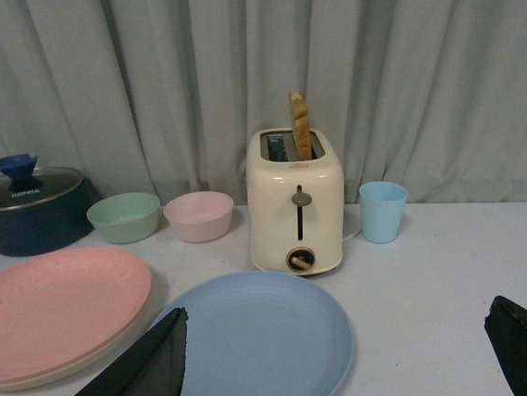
Is the claw currently positioned right of the blue plate at pixel (269, 338)? Return JSON.
Answer: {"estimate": true}
In this image, which way should the gripper move vertically to get farther from the blue plate at pixel (269, 338)? Answer up or down. Return JSON.
Answer: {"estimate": "up"}
To get to the blue plate at pixel (269, 338), what vertical direction in the photo does the cream toaster at pixel (294, 195) need to move in? Return JSON.
Answer: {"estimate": "down"}
